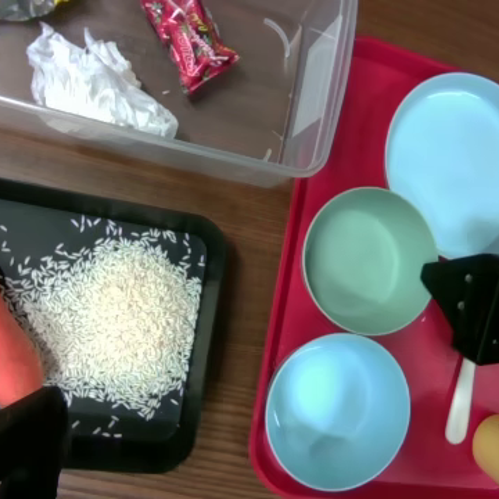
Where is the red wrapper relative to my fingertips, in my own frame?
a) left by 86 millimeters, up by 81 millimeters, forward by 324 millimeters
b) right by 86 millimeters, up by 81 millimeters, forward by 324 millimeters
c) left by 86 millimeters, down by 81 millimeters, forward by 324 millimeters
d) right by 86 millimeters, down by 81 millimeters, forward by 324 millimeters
a

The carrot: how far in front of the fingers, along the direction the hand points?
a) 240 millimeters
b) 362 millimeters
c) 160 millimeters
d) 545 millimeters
c

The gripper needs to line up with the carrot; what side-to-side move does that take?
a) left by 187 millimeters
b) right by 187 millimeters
a

